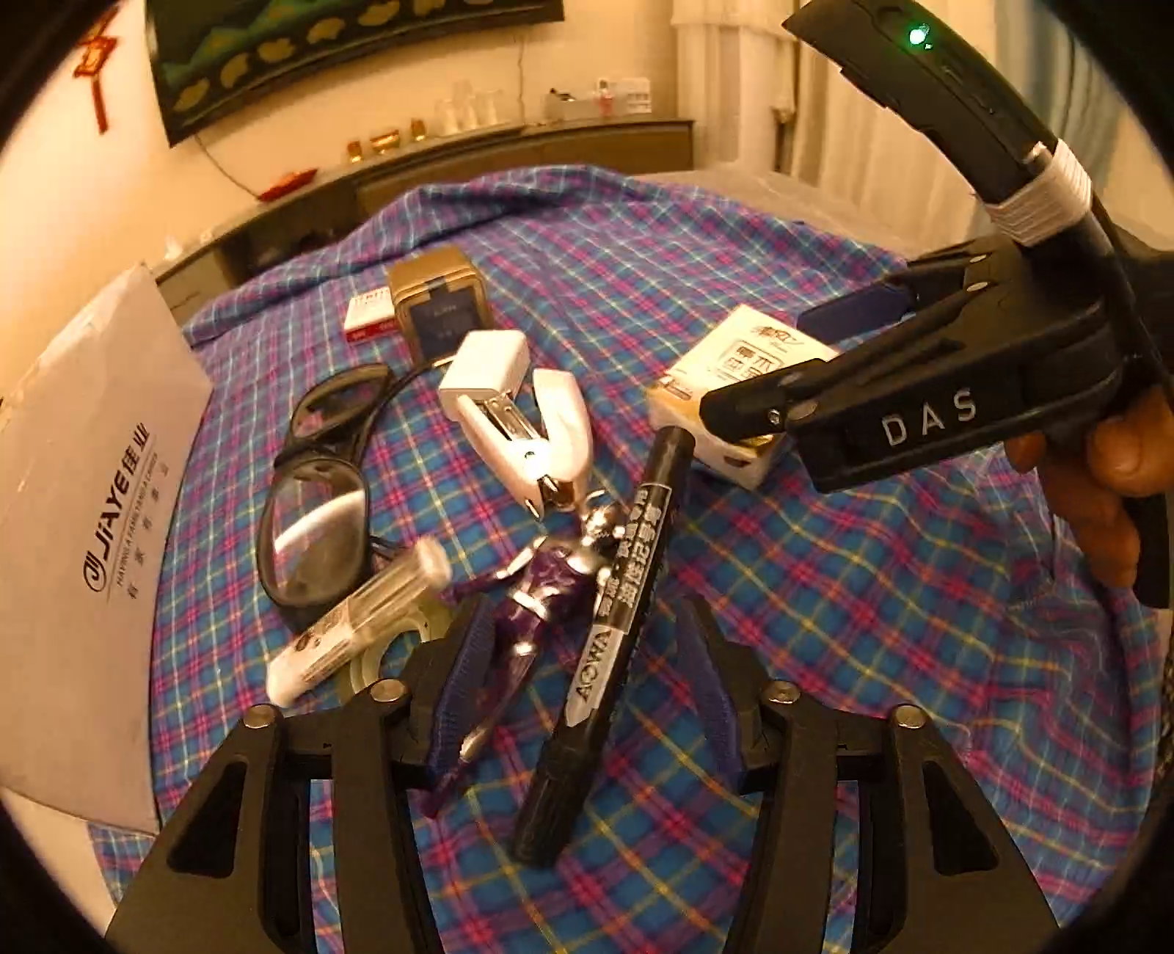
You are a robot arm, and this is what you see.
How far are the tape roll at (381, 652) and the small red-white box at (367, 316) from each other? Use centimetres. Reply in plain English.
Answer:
Going straight from the tape roll at (381, 652) to the small red-white box at (367, 316) covers 21.7 centimetres.
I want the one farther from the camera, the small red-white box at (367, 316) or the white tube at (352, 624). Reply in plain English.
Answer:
Comparing the small red-white box at (367, 316) with the white tube at (352, 624), the object at greater depth is the small red-white box.
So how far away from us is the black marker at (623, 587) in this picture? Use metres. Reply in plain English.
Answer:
The black marker at (623, 587) lies at roughly 0.123 metres from the camera.
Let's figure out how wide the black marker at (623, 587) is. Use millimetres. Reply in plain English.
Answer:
In reality, the black marker at (623, 587) is 13 millimetres wide.
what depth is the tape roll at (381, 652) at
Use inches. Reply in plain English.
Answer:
In this image, the depth of the tape roll at (381, 652) is roughly 5.0 inches.
